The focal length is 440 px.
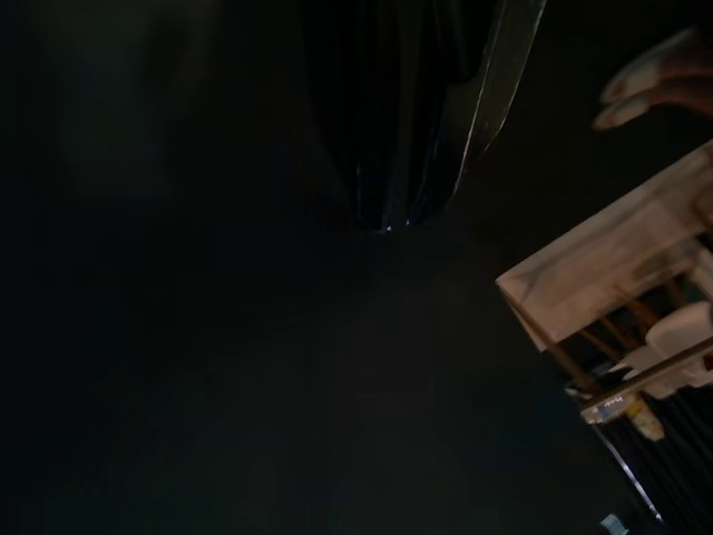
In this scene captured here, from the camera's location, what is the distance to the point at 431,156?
0.081 metres

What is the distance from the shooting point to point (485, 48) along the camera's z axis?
0.213 feet

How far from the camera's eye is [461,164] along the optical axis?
81mm

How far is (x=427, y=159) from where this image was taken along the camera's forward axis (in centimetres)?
8.2

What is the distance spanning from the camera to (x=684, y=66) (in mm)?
864

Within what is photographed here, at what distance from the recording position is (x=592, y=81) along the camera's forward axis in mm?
885

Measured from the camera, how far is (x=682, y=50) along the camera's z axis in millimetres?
863

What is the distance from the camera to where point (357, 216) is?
0.086m
